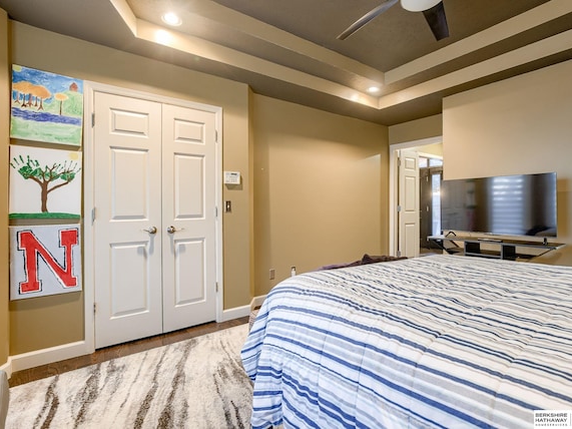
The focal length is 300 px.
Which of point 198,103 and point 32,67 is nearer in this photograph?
point 32,67

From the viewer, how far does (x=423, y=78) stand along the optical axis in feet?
11.5

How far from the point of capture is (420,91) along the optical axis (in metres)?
3.64

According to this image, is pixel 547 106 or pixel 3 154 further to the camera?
pixel 547 106

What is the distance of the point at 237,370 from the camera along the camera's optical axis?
82.4 inches

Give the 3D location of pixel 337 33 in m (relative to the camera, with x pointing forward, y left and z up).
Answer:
(2.85, -0.49, 1.74)

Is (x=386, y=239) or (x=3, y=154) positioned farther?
(x=386, y=239)

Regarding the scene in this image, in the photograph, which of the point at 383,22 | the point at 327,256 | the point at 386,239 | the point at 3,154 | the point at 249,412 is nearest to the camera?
the point at 249,412

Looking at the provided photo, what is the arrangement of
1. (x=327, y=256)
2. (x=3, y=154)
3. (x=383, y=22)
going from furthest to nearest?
1. (x=327, y=256)
2. (x=383, y=22)
3. (x=3, y=154)

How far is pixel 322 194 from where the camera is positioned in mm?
4130

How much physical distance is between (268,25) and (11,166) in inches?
92.8

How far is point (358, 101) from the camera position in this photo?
12.7 ft

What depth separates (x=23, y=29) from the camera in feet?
7.14

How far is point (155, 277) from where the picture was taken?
2.71m

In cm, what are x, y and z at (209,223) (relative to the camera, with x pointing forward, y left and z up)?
(303, 78, -9)

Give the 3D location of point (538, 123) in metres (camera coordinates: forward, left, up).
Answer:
(2.97, -2.53, 0.91)

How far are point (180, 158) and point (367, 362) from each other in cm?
255

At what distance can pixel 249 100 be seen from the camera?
3.39m

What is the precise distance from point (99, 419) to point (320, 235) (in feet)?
9.96

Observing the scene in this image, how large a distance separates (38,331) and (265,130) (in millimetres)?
2868

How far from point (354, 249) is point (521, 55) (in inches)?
114

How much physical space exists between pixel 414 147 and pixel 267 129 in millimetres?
2772

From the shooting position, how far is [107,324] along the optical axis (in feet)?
8.15
